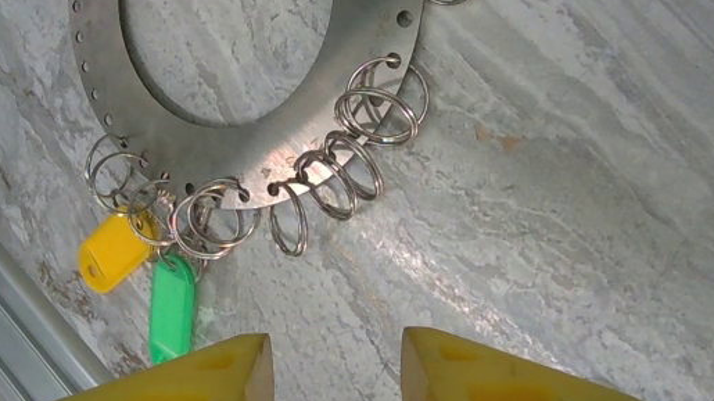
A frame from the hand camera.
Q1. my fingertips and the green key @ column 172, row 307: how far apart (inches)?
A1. 4.7in

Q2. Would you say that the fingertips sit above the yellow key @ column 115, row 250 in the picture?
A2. No

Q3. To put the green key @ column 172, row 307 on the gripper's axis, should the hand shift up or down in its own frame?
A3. Down

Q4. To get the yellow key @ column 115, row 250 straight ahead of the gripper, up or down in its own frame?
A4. Down

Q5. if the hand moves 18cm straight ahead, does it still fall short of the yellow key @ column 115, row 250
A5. No

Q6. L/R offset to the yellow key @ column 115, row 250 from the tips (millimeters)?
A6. Left 83mm

